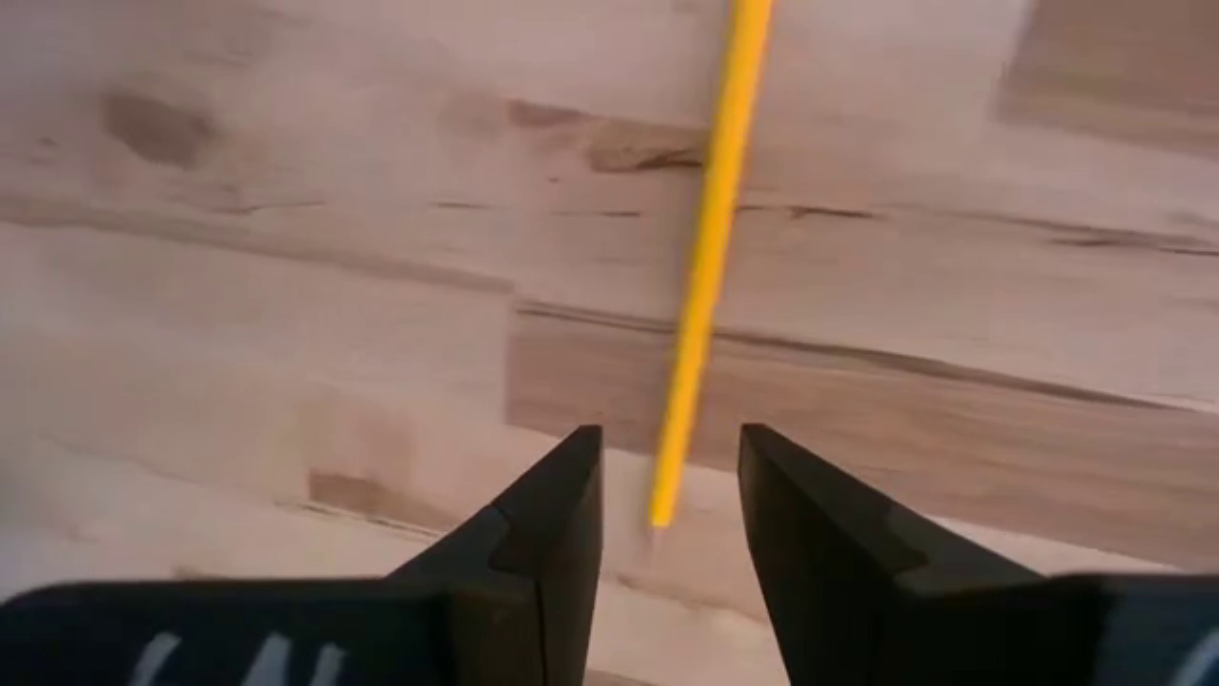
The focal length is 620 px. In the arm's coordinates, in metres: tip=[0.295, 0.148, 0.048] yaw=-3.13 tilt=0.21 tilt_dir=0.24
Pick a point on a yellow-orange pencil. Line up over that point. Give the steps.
Yellow-orange pencil: pixel (692, 330)
Spot straight below the gripper: (707, 333)
Error right in the image ≈ -0.004 m
Error up in the image ≈ 0.000 m
Image right, in the arm's axes = (cos(yaw), sin(yaw)) = (cos(-3.13), sin(-3.13)) = (-1.000, -0.012)
Image up, in the arm's axes = (-sin(yaw), cos(yaw)) = (0.012, -1.000)
Move = error right × image right + error up × image up = -0.004 × (-1.000, -0.012) + 0.000 × (0.012, -1.000) = (0.004, 0.000) m
Goal = tip + move = (0.295, 0.148) + (0.004, 0.000) = (0.299, 0.148) m
Distance to move = √(0.004² + 0.000²) = 0.004 m
Lined up before moving (within 0.02 m)? 0.004 < 0.02, so yes
